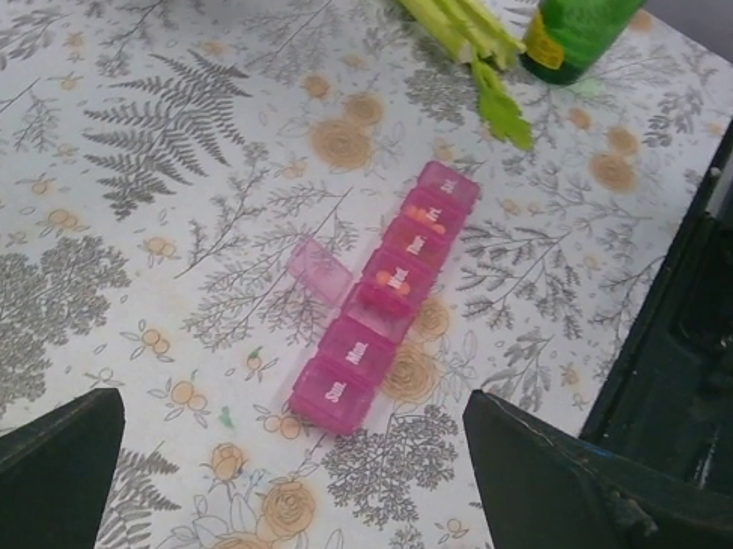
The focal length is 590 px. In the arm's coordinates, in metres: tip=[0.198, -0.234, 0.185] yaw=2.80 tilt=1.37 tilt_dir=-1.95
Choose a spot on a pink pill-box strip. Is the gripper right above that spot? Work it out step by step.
Pink pill-box strip: pixel (336, 387)
Spot straight below the gripper: (229, 522)
Offset right in the image ≈ 0.050 m
Offset up in the image ≈ 0.066 m
Image right, in the arm's axes = (cos(yaw), sin(yaw)) = (cos(2.80), sin(2.80)) = (-0.942, 0.335)
Image up, in the arm's axes = (-sin(yaw), cos(yaw)) = (-0.335, -0.942)
Move = offset right · image right + offset up · image up = 0.050 · (-0.942, 0.335) + 0.066 · (-0.335, -0.942) = (-0.069, -0.045) m
Target = tip + move = (0.198, -0.234) + (-0.069, -0.045) = (0.129, -0.279) m
Distance to move = √((-0.069)² + (-0.045)²) = 0.082 m
Lined up (within 0.02 m)? 0.082 ≥ 0.02, so no
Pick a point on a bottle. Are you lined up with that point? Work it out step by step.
Bottle: pixel (590, 3)
Spot straight below the gripper: (229, 522)
Offset right in the image ≈ 0.231 m
Offset up in the image ≈ 0.361 m
Image right, in the arm's axes = (cos(yaw), sin(yaw)) = (cos(2.80), sin(2.80)) = (-0.942, 0.335)
Image up, in the arm's axes = (-sin(yaw), cos(yaw)) = (-0.335, -0.942)
Move = offset right · image right + offset up · image up = 0.231 · (-0.942, 0.335) + 0.361 · (-0.335, -0.942) = (-0.339, -0.263) m
Target = tip + move = (0.198, -0.234) + (-0.339, -0.263) = (-0.141, -0.497) m
Distance to move = √((-0.339)² + (-0.263)²) = 0.429 m
Lined up (within 0.02 m)? 0.429 ≥ 0.02, so no
